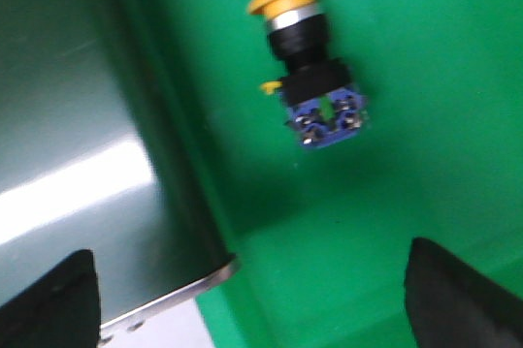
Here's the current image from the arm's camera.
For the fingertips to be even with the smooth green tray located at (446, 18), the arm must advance 160mm.
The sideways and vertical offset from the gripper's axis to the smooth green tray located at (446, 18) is 99mm right and 47mm up.
